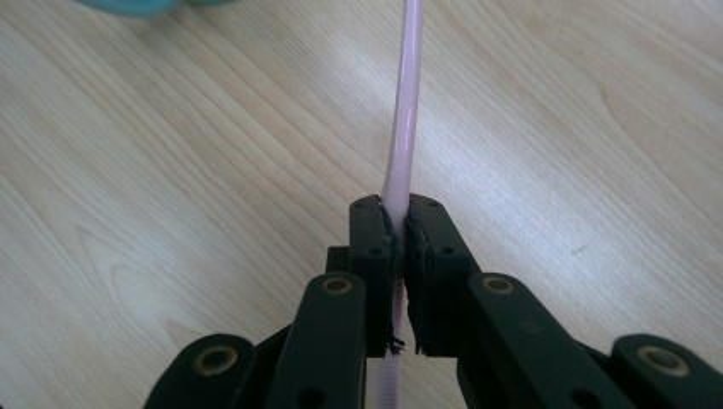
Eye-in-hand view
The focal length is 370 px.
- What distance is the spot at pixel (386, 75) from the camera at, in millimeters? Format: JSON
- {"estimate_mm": 188}
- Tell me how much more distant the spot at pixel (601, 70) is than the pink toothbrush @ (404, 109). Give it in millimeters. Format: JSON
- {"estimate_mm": 79}
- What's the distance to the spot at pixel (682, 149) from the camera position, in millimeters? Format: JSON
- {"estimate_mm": 173}
